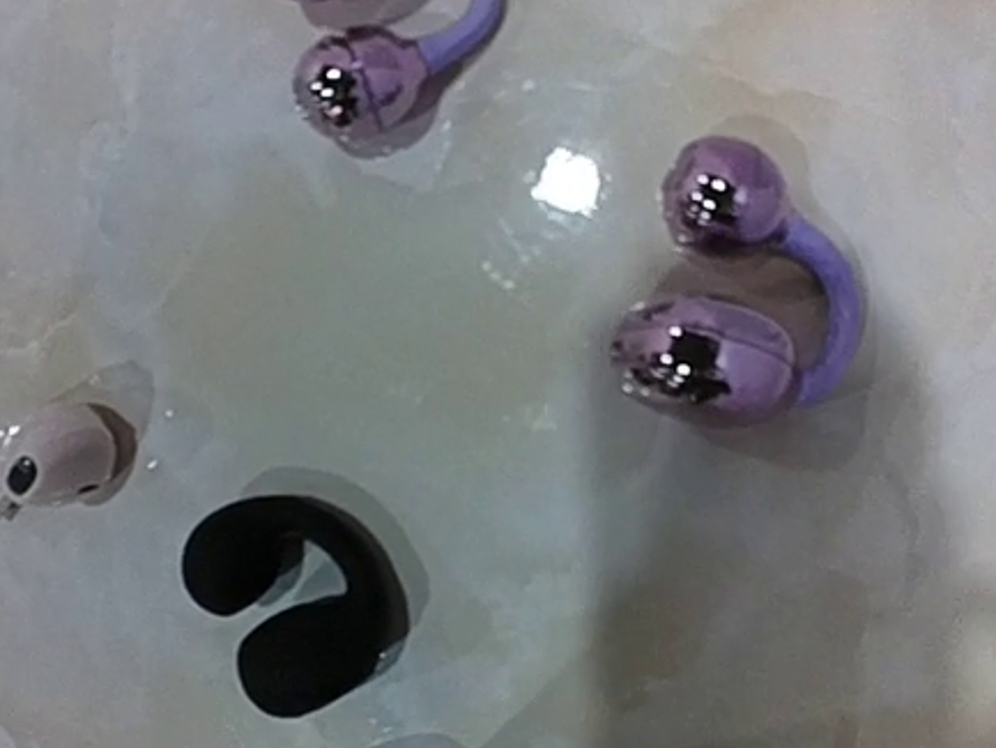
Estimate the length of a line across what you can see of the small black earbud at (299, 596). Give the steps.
Actual size ≈ 2.6 cm
Edge pixels: (245, 500), (353, 690)
Apparent size = √((353 - 245)² + (690 - 500)²) = 219 px
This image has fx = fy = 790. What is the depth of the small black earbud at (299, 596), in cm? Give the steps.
Depth = focal length × actual size / apparent size = 790 × 2.6 / 219 = 9.4 cm
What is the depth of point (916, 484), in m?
0.081
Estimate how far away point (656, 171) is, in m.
0.082
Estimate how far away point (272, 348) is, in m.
0.093
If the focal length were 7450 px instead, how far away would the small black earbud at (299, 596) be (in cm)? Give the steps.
Depth = focal length × actual size / apparent size = 7450 × 2.6 / 219 = 88.4 cm
